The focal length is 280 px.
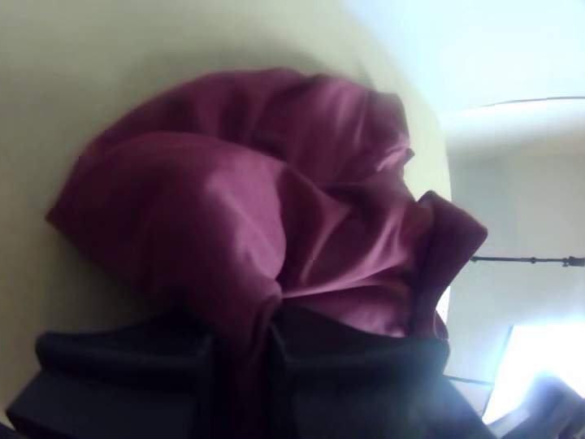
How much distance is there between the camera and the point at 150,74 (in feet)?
0.34

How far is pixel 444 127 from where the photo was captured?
39.30 inches

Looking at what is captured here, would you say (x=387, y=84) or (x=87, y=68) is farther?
(x=387, y=84)

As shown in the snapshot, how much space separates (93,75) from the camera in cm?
8.4

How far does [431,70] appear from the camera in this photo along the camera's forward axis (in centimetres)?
56.4

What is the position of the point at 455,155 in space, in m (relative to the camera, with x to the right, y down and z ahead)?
(0.978, -0.369, 1.428)

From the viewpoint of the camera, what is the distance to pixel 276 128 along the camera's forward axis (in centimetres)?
14.1

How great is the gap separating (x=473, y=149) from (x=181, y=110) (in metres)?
1.61

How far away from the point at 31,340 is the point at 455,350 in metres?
1.99

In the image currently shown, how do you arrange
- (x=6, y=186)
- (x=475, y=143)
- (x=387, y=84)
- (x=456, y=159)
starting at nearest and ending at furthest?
(x=6, y=186) → (x=387, y=84) → (x=475, y=143) → (x=456, y=159)

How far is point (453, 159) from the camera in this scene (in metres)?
1.54

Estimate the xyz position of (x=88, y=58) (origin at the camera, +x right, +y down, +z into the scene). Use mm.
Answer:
(-83, -71, 81)

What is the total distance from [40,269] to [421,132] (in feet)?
1.56

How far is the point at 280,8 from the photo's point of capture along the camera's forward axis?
173mm

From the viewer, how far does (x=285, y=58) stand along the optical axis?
17.2 centimetres

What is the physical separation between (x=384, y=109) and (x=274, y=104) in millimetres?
148

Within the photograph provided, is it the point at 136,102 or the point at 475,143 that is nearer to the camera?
the point at 136,102

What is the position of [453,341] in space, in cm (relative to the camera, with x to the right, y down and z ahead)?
(108.9, 76.0, 148.6)

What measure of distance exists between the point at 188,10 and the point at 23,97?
0.330 feet

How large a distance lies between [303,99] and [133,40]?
3.98 inches

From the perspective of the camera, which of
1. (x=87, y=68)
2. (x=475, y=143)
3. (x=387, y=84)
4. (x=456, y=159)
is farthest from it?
(x=456, y=159)

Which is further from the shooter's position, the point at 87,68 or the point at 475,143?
the point at 475,143

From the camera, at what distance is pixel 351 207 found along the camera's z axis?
0.16m
